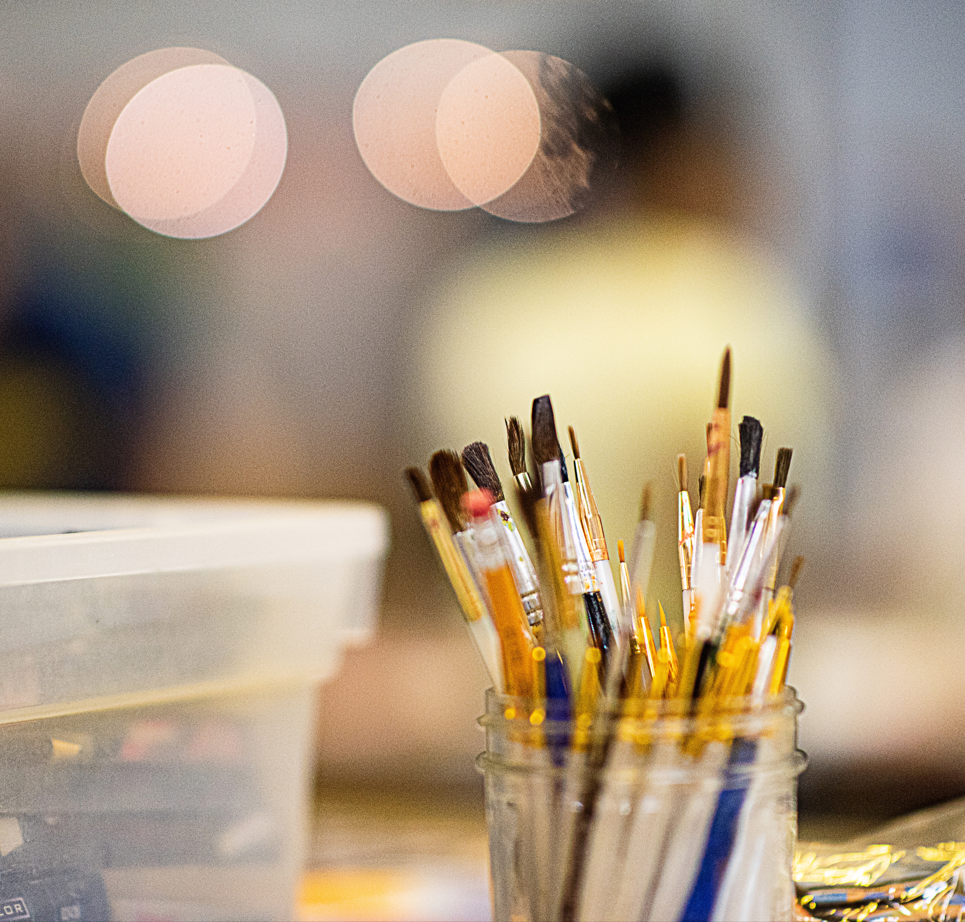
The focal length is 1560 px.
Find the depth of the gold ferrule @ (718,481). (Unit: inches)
13.7 inches
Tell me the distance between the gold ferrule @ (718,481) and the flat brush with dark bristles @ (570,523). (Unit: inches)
1.4 inches
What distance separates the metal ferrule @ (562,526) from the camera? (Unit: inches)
14.0 inches
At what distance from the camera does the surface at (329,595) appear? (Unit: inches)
18.8 inches
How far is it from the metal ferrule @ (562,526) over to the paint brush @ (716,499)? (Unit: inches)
1.4 inches
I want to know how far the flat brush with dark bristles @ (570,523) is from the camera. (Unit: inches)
14.0 inches
